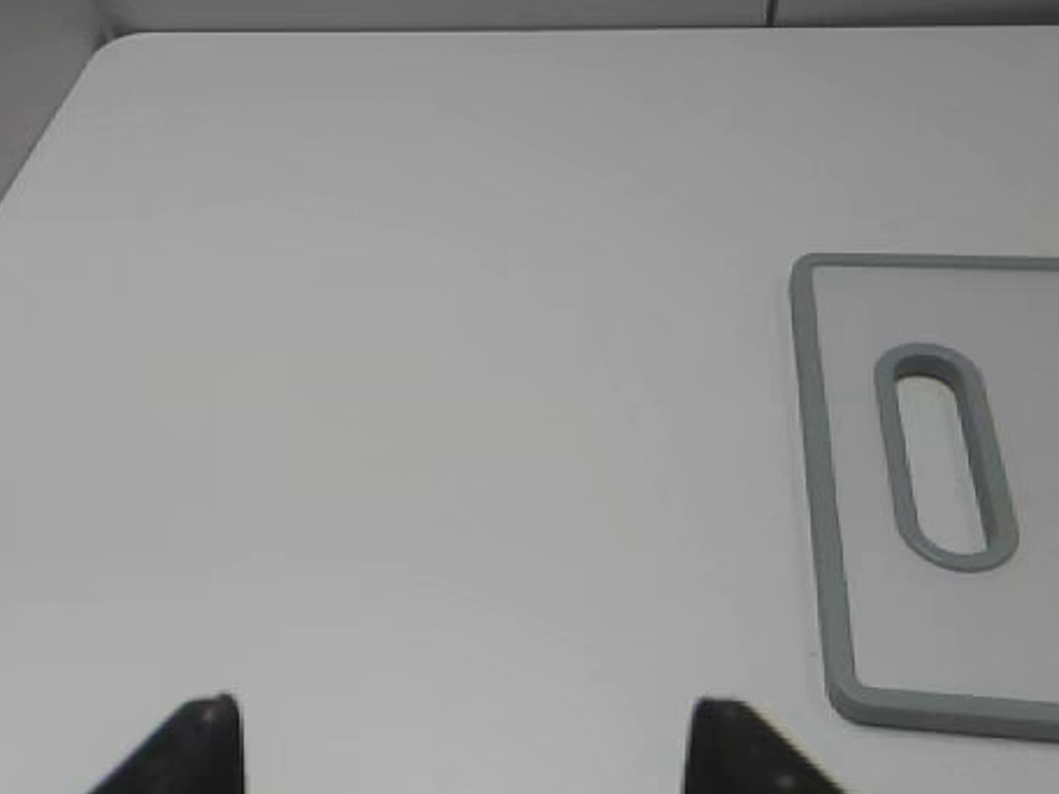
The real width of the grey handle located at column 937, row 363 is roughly 41 millimetres.
